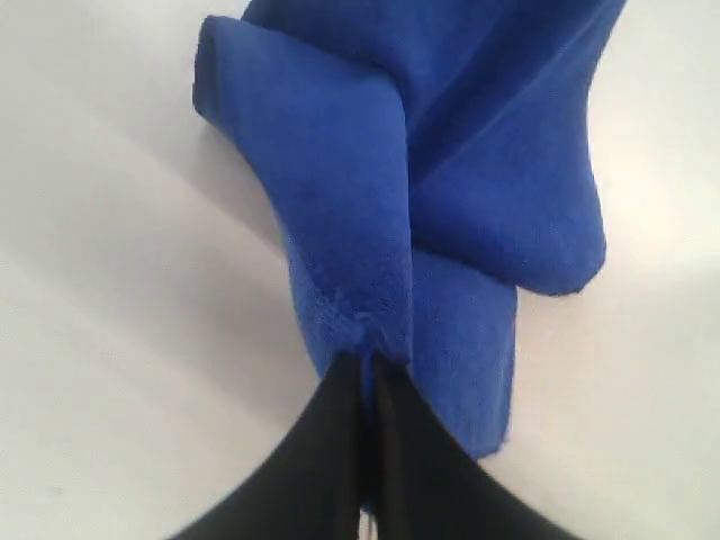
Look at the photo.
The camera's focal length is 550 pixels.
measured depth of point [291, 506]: 6.5 cm
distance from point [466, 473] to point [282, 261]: 27.1 cm
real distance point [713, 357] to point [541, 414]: 16.7 cm
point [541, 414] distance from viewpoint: 37.2 cm
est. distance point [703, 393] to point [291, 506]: 45.2 cm
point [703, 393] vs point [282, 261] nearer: Point [282, 261]
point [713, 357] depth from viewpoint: 43.4 cm
